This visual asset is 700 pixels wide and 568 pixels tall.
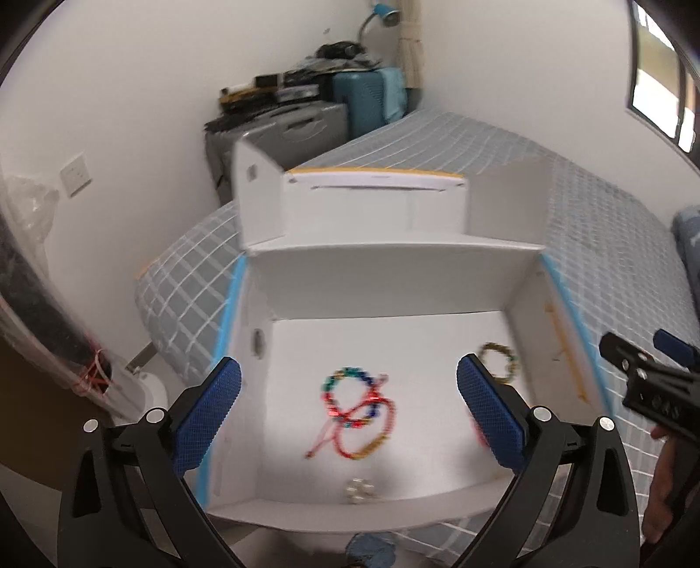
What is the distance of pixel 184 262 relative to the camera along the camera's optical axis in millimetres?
402

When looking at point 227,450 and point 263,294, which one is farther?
point 263,294

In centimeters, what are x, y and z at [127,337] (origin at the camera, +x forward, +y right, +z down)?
(75.0, -83.1, 18.7)

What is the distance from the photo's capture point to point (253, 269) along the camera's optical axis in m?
0.256

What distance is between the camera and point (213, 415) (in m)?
0.083

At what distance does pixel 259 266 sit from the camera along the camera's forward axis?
0.851 feet

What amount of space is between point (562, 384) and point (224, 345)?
32.9cm

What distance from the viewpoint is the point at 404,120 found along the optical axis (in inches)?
36.54

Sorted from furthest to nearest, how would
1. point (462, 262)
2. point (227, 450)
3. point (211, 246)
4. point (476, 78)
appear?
point (476, 78) → point (211, 246) → point (462, 262) → point (227, 450)

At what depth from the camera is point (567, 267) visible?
420 mm

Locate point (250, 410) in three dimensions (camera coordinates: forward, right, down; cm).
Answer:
(22.2, -9.1, 11.5)

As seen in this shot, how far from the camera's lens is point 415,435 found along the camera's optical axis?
24.2 centimetres

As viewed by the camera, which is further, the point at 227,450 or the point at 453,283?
the point at 453,283

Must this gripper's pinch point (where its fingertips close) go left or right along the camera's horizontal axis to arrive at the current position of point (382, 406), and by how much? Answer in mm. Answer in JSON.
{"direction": "right", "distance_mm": 36}

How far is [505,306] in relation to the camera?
332 mm

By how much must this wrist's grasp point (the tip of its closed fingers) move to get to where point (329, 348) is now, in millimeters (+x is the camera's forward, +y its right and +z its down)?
(179, -22, 37)

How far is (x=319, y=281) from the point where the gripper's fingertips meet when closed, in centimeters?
15.9

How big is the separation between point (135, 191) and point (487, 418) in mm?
926

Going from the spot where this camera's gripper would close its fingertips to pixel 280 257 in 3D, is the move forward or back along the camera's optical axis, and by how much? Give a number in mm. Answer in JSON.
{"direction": "forward", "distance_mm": 121}

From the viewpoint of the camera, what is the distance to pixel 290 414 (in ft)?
0.849

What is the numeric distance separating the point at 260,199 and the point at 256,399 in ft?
0.757

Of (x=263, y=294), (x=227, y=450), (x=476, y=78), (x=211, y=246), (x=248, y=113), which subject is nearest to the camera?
(x=227, y=450)

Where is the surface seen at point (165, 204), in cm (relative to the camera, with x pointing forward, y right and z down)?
(69.9, -59.2, -26.9)

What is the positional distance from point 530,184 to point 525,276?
0.395 ft

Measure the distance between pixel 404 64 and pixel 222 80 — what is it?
0.740 meters

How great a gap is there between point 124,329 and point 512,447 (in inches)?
43.62
